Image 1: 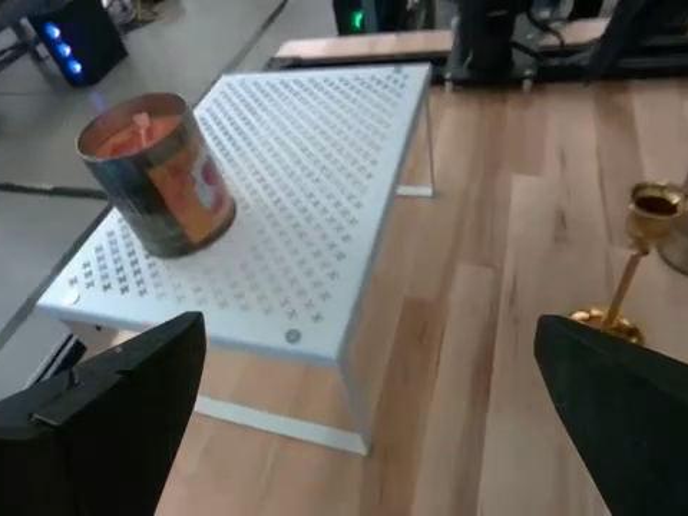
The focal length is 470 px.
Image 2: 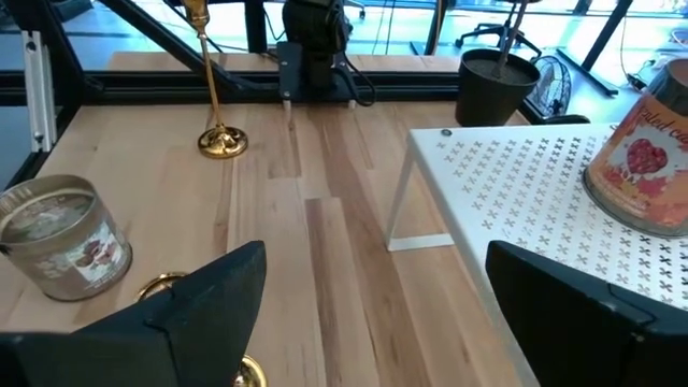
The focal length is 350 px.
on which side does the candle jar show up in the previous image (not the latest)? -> left
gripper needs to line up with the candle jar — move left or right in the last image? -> left
